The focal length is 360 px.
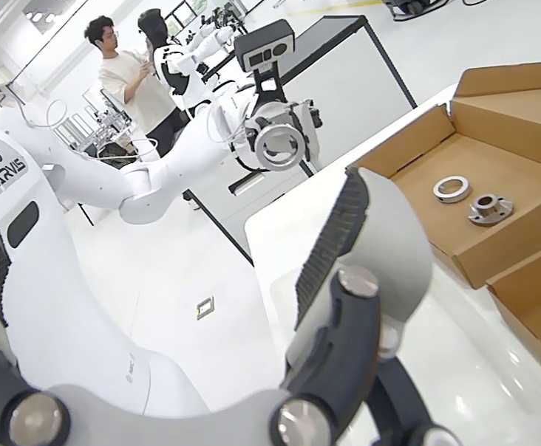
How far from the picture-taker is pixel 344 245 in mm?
89

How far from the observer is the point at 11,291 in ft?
0.88

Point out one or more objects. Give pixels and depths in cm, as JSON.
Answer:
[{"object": "flanged hub", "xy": [488, 208], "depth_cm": 57.1}]

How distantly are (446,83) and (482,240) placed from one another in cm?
222.7

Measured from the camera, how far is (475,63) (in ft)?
7.72

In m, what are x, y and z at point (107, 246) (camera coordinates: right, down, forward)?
(-1.808, 0.298, 3.716)

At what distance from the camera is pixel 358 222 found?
0.09 metres

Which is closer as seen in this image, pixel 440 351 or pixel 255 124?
pixel 255 124

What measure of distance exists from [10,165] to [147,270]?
267.3 centimetres

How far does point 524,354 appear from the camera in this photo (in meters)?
0.44

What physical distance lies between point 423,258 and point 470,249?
449 millimetres

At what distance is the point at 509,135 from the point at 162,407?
0.65 m

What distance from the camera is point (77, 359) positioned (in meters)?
0.34

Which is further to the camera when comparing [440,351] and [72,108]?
[72,108]

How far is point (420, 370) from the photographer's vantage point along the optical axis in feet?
1.58

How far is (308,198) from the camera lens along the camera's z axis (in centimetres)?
90.0

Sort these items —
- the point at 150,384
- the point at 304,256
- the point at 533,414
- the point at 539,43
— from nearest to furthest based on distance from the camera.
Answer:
the point at 533,414 → the point at 150,384 → the point at 304,256 → the point at 539,43

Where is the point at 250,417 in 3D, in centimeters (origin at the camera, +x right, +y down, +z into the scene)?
(-0.4, 3.3, 6.3)
